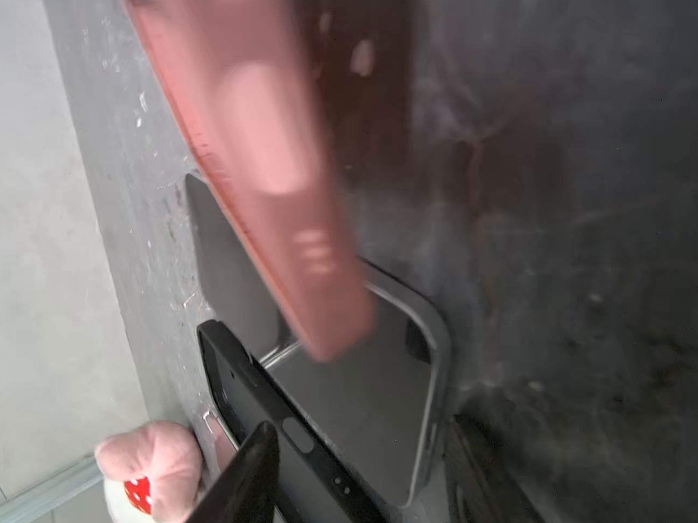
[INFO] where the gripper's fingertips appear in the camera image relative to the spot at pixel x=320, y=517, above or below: Above
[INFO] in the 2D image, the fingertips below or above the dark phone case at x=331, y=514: Above
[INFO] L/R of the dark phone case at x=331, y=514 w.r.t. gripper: Left
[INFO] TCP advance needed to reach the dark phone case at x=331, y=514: 3 cm
